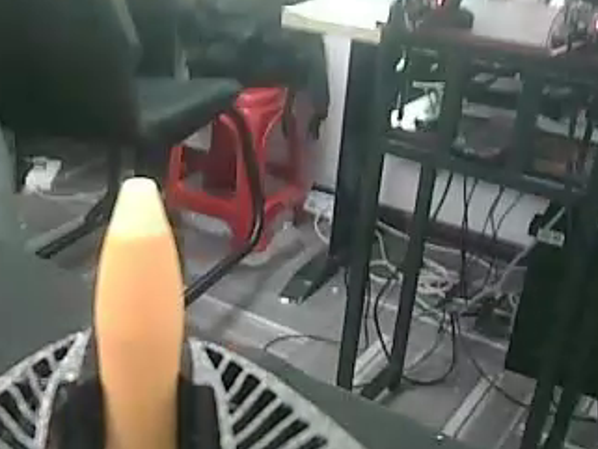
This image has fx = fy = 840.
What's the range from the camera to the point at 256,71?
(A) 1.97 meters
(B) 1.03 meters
(A)
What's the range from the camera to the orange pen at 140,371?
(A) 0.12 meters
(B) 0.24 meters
(A)
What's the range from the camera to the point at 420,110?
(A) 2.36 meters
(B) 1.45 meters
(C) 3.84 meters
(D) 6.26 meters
(B)
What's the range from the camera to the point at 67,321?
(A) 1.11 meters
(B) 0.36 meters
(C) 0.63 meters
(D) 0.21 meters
(C)
